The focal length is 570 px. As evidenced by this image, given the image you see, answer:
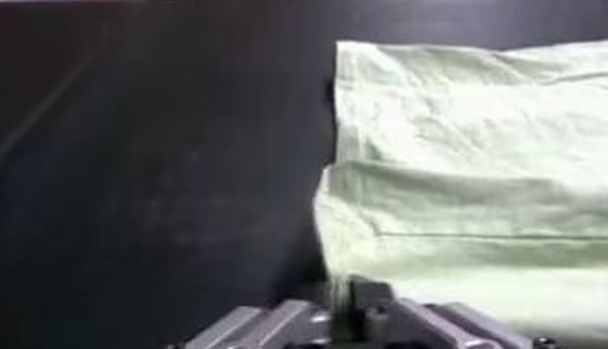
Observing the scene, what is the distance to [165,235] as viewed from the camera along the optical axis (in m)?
0.300

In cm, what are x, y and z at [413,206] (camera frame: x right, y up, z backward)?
(5.7, -1.6, -29.0)

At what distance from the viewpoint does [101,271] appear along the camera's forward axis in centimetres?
27.9

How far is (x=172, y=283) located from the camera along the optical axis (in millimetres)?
270

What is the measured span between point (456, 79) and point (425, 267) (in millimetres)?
204

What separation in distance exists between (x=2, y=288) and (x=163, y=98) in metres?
0.205

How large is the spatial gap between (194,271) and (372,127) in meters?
0.154

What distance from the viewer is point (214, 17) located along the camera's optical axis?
0.597 meters

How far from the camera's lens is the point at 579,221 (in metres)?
0.280

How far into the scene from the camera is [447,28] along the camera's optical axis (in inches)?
21.49

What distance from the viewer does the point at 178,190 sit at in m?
0.335

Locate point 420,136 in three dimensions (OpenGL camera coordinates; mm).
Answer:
(73, 24, -351)

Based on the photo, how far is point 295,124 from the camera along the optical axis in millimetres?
397

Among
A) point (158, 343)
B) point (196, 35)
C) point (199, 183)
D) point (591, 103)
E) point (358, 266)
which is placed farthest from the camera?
point (196, 35)

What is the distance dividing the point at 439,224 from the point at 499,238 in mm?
30

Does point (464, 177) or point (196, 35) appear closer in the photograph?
point (464, 177)

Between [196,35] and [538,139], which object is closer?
[538,139]

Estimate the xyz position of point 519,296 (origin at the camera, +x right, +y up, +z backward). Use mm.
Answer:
(98, -55, -254)

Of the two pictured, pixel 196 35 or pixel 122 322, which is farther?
pixel 196 35

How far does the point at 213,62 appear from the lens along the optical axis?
0.499 meters

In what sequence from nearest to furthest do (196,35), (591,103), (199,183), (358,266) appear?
(358,266), (199,183), (591,103), (196,35)

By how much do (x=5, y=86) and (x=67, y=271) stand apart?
263 mm

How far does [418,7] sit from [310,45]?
0.151m
